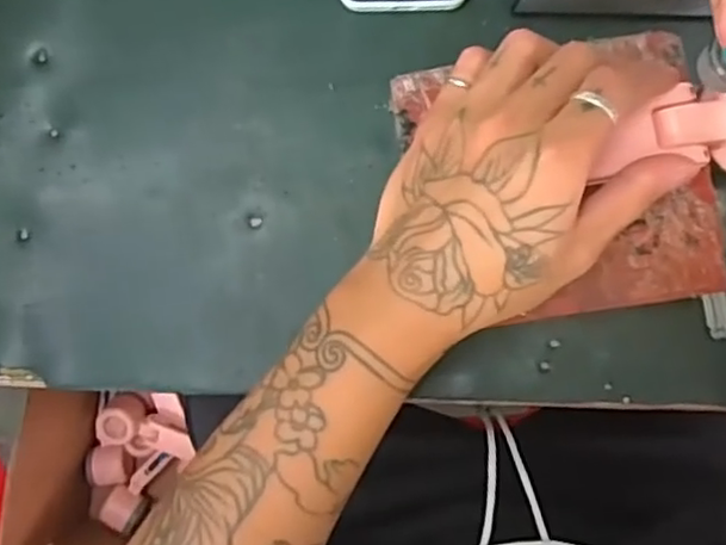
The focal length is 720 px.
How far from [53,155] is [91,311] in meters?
0.095

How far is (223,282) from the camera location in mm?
401

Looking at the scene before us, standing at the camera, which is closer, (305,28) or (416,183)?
(416,183)

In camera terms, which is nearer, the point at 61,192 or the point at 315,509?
the point at 315,509

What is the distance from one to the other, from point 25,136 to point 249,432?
21.8 centimetres

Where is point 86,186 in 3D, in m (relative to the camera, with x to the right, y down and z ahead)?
(-0.157, -0.049, 0.402)

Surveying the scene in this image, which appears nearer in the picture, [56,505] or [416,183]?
[416,183]

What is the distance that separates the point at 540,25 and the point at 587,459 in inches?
13.79

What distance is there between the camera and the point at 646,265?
0.356 m

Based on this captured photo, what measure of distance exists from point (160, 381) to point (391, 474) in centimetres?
28.5

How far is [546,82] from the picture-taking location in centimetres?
30.3

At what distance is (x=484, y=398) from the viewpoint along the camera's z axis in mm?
405

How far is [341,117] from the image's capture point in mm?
401

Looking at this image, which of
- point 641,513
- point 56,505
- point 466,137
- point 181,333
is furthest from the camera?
point 56,505

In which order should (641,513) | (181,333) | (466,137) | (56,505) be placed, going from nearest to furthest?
(466,137)
(181,333)
(641,513)
(56,505)

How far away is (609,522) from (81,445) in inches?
31.30

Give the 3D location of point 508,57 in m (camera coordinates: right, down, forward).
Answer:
(0.064, -0.095, 0.312)

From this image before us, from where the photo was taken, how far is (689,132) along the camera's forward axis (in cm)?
33.5

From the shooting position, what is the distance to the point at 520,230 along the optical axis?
0.296 m

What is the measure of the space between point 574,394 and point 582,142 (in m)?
0.160

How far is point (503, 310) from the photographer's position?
1.039 feet

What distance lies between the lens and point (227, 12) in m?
0.403

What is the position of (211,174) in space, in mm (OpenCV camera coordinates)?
(-87, -57, 407)
